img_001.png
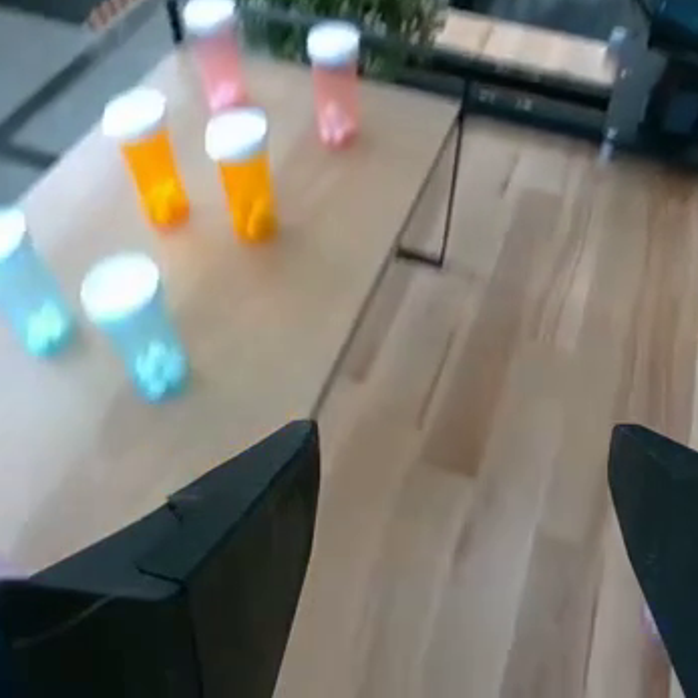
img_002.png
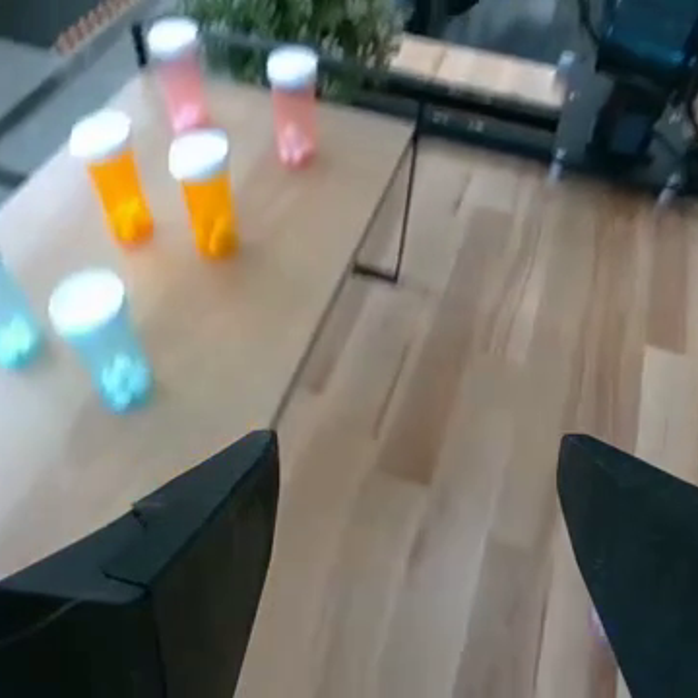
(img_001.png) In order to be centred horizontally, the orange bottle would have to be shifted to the right.
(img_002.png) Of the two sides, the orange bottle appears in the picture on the left.
